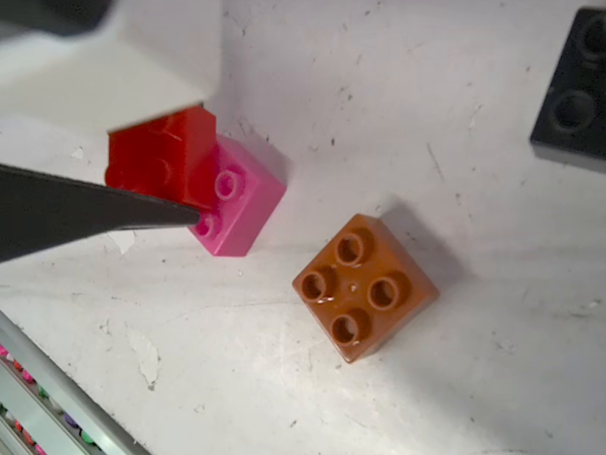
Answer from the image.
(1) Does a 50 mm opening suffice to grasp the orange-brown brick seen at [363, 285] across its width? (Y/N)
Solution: Y
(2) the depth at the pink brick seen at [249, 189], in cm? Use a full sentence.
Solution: The distance from the camera to the pink brick seen at [249, 189] is 17 cm.
